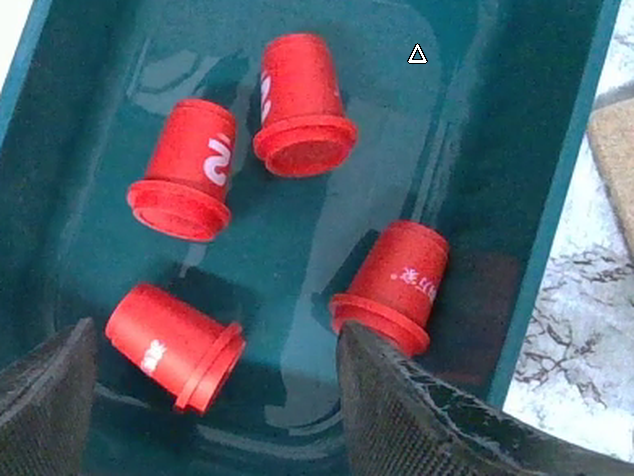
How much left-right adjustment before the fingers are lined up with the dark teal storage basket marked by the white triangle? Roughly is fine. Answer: 0.08 meters right
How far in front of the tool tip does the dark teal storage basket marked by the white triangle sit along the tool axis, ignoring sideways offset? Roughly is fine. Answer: 0.14 meters
